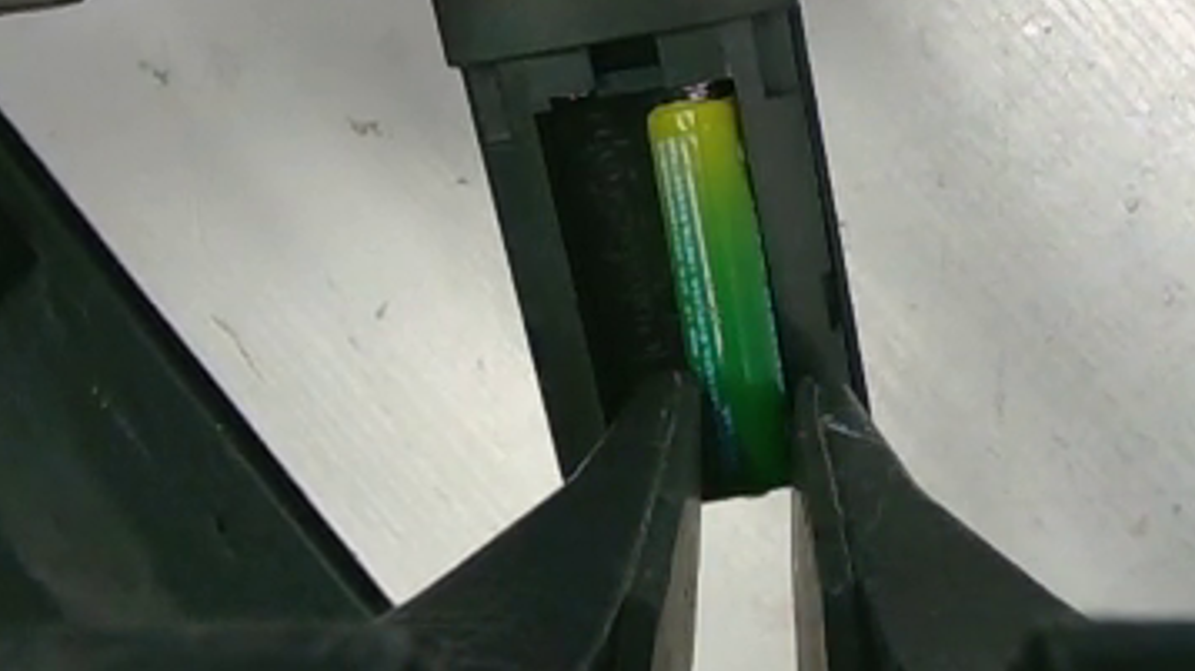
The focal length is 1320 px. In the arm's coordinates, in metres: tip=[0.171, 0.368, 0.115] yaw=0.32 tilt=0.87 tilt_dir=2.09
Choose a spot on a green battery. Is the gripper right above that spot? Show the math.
Green battery: pixel (705, 201)
Going straight down, the gripper lands at: (745, 411)
Offset right in the image: about -0.003 m
Offset up in the image: about 0.024 m
Image right, in the arm's axes = (cos(yaw), sin(yaw)) = (cos(0.32), sin(0.32)) = (0.949, 0.315)
Image up, in the arm's axes = (-sin(yaw), cos(yaw)) = (-0.315, 0.949)
Move = offset right * image right + offset up * image up = -0.003 * (0.949, 0.315) + 0.024 * (-0.315, 0.949) = (-0.010, 0.022) m
Target = tip + move = (0.171, 0.368) + (-0.010, 0.022) = (0.161, 0.390) m
Distance to move = sqrt((-0.010)^2 + 0.022^2) = 0.024 m
Lined up (within 0.02 m)? 0.024 >= 0.02, so no
